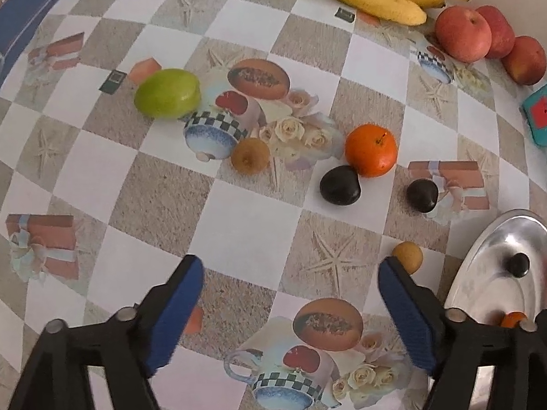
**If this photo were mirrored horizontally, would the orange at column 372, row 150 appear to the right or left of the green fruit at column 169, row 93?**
left

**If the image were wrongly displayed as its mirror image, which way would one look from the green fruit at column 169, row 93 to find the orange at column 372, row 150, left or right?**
left

